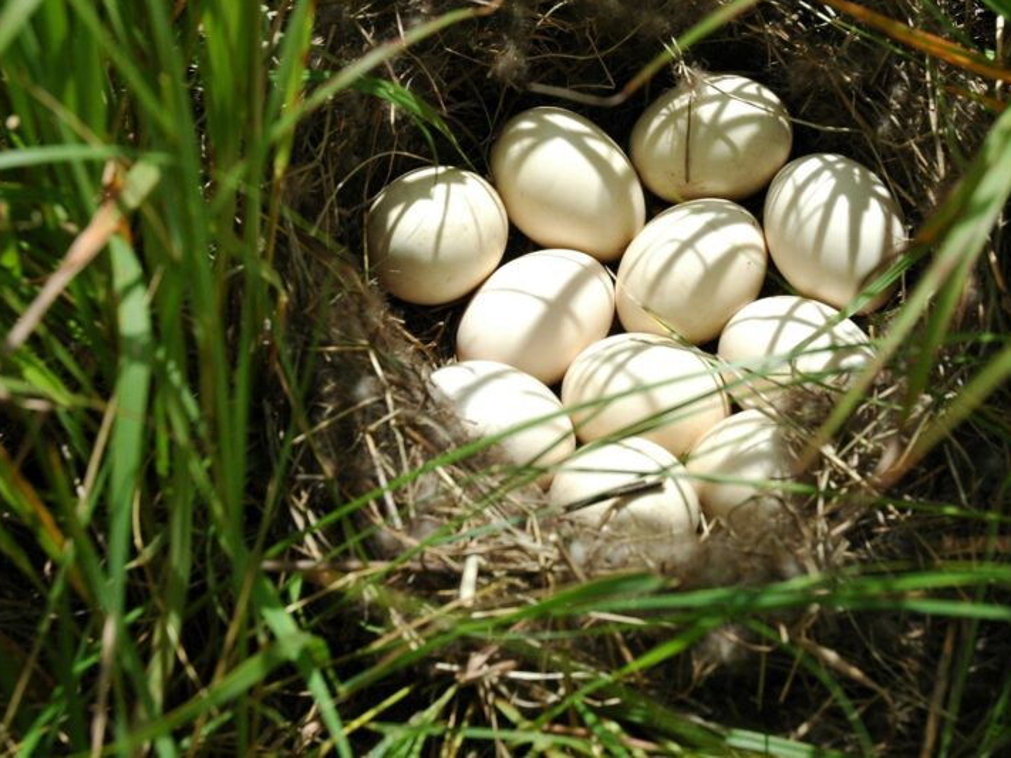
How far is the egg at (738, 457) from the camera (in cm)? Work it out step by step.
Opposite edges: (694, 489), (783, 433)
Actual span ≈ 2.8 cm
Apparent span = √((783 − 694)² + (489 − 433)²) = 105 px
Focal length ≈ 2300 px
Distance from the camera = focal length × actual span / apparent span = 2300 × 2.8 / 105 = 61.3 cm
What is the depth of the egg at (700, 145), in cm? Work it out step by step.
Opposite edges: (629, 137), (792, 137)
Actual span ≈ 4.7 cm
Apparent span = 792 − 629 = 163 px
Distance from the camera = focal length × actual span / apparent span = 2300 × 4.7 / 163 = 66.3 cm
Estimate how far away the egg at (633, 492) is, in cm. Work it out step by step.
Opposite edges: (548, 488), (698, 501)
Actual span ≈ 3.9 cm
Apparent span = √((698 − 548)² + (501 − 488)²) = 151 px
Distance from the camera = focal length × actual span / apparent span = 2300 × 3.9 / 151 = 59.4 cm
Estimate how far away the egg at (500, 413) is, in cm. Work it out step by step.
Opposite edges: (441, 367), (571, 454)
Actual span ≈ 4.2 cm
Apparent span = √((571 − 441)² + (454 − 367)²) = 156 px
Distance from the camera = focal length × actual span / apparent span = 2300 × 4.2 / 156 = 61.9 cm
